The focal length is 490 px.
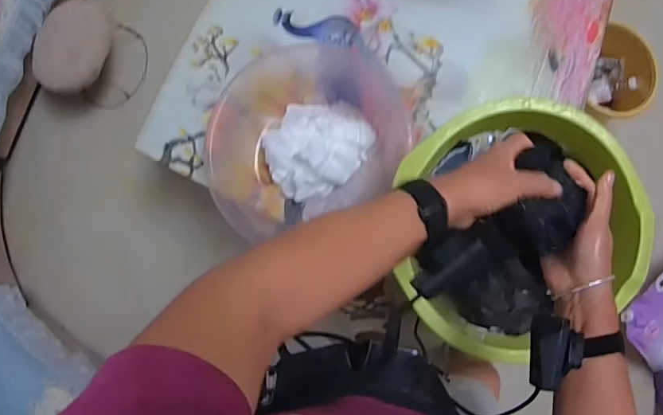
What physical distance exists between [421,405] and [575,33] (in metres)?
0.785

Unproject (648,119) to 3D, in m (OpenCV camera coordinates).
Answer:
(0.810, -0.201, 1.053)

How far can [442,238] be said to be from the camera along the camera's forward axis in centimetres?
39.9

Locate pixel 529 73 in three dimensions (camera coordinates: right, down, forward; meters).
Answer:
(0.376, -0.249, 0.854)

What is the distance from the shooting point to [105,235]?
139.6 cm

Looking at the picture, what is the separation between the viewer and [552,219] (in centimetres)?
44.5

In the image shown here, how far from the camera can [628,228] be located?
0.654 m

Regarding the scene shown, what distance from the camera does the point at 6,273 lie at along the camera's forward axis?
133.8 centimetres

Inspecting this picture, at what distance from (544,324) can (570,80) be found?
623 millimetres

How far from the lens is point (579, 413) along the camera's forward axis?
14.95 inches

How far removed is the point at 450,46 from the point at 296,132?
0.337m

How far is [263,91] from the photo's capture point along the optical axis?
0.887 metres

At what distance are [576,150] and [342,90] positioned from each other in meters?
0.436

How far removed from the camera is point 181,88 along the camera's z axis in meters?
0.945

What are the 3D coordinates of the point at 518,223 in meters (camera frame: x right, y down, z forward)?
(0.189, 0.020, 0.474)

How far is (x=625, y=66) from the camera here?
1085 mm
